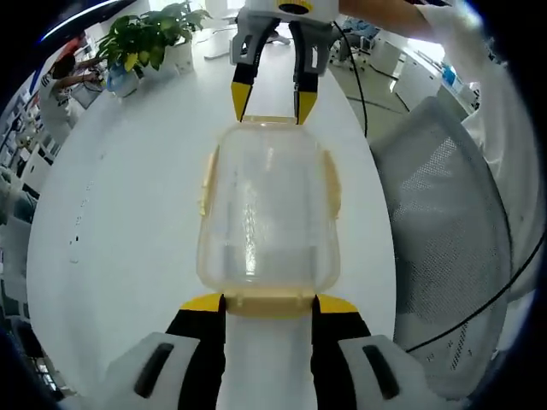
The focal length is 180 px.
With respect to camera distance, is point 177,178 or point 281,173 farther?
point 177,178

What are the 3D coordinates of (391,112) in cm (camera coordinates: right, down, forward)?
(148.6, -122.5, 162.9)

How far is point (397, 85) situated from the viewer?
68.67 inches

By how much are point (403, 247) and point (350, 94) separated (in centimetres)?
218.3

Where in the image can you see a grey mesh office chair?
(436, 231)

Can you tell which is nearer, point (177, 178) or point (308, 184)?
point (308, 184)

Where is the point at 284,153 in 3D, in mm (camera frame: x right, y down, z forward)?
(16, -73, 221)

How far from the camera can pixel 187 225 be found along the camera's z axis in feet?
0.774

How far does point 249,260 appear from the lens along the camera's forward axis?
0.557 feet

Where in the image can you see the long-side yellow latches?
[206, 181]

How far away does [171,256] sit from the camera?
0.218m

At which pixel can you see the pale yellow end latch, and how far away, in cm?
(267, 301), 11.5 cm

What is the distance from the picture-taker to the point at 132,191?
0.258m

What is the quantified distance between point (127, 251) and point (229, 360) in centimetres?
22.2

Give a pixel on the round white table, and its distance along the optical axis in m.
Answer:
(120,188), 0.262 m

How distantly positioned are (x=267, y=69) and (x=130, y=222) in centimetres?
52.9

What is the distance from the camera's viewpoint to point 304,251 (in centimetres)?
17.8

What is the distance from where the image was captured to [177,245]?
8.84 inches

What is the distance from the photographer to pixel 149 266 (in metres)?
0.211

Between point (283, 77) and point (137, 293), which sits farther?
point (283, 77)

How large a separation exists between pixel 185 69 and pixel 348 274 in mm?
732
